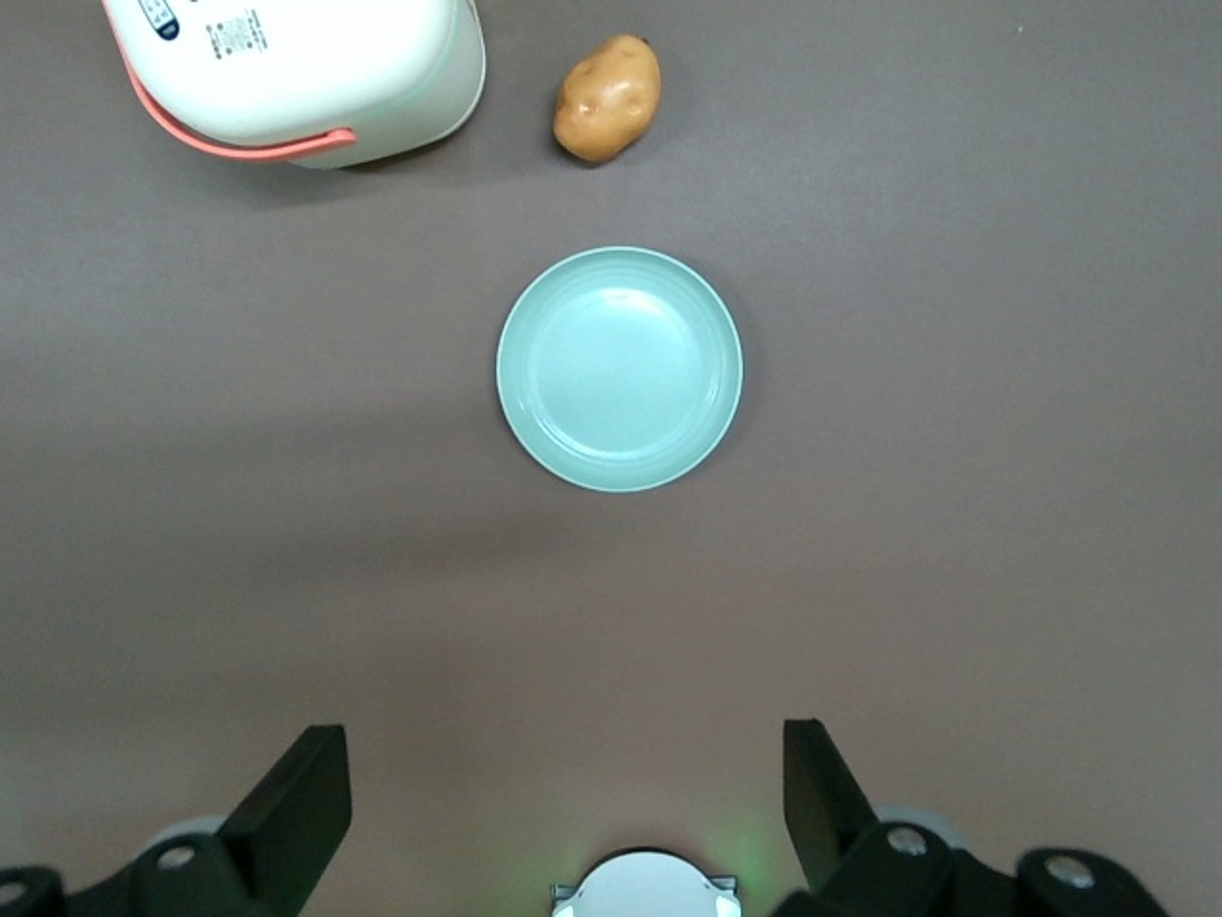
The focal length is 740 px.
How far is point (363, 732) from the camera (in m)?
0.710
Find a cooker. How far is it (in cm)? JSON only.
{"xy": [302, 71], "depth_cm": 40.6}
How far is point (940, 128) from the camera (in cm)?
57.8
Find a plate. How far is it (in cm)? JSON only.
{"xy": [619, 369], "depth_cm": 61.8}
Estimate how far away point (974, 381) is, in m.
0.626
